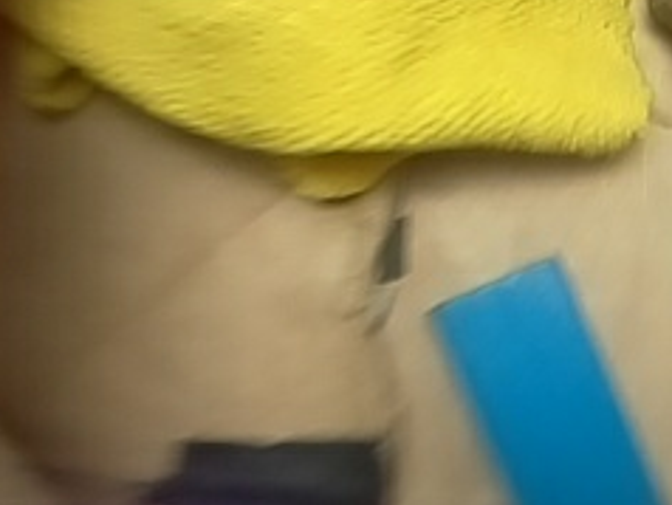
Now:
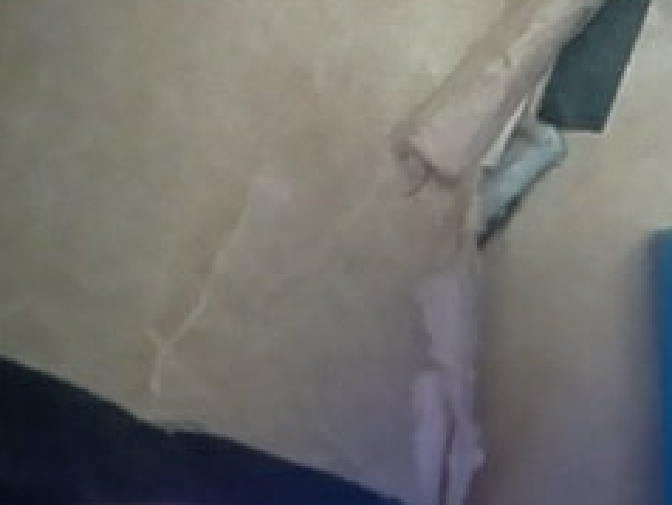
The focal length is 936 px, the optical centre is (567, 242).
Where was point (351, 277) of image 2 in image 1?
[331, 363]
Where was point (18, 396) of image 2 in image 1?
[220, 451]
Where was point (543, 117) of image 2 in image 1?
[384, 279]
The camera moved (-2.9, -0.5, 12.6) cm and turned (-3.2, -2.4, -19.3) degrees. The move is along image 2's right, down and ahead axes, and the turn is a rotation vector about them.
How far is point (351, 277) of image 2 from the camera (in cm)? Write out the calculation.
In image 1: (331, 363)
Lens distortion: small
With the camera's turn undone = (331, 363) rotated by (3.2, 2.4, 19.3) degrees = (355, 233)
Parallax in y = 233 − 277 = -44 px
Pixels from centre = 233 − 242 = -9 px
Depth = (focal length × move down − pixels from centre × move ahead) ÷ parallax = (936 × (-0.5) − (-9) × 12.6) ÷ (-44) = (-468 − (-113.4)) ÷ (-44) = -354.6 ÷ (-44) = 8.1 cm
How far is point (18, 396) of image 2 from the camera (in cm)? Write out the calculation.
In image 1: (220, 451)
Lens distortion: too large to triangulate
Depth ≈ 7.7 cm
